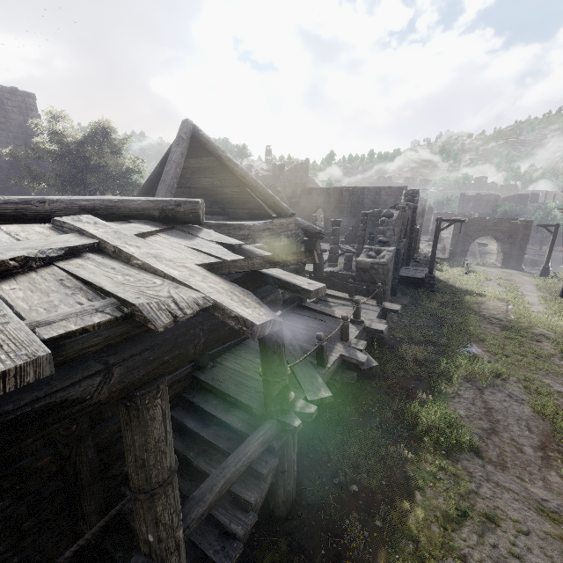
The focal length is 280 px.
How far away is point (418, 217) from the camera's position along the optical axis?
113 feet

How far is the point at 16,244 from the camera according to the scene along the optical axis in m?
2.53

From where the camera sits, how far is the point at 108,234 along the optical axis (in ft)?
10.5

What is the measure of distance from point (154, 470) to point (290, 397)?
9.09ft

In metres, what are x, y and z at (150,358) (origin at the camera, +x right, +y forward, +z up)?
(-1.12, 2.42, -0.66)

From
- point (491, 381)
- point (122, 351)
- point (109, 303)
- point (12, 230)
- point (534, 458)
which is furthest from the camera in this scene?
point (491, 381)

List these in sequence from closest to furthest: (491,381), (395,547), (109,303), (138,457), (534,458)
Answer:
(109,303) → (138,457) → (395,547) → (534,458) → (491,381)

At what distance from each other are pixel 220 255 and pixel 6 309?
7.06 ft

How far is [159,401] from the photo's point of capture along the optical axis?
2.62 m

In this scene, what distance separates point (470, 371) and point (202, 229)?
364 inches

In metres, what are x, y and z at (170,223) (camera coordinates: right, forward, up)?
(-1.87, 4.72, 0.97)

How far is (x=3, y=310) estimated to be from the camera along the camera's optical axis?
1.68 metres

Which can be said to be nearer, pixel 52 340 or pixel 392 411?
pixel 52 340

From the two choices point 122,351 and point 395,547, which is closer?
point 122,351

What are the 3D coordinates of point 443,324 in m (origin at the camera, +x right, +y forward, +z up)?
(7.40, 12.83, -1.94)

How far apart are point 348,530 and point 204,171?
10751 millimetres

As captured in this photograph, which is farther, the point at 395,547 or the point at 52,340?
the point at 395,547

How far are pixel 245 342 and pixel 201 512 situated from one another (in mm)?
4141

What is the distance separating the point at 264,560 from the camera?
4.47 m

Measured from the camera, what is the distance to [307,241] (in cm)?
1116

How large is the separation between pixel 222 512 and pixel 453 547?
3.91 metres

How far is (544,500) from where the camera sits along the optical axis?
213 inches

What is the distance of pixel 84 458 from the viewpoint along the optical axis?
13.5 feet
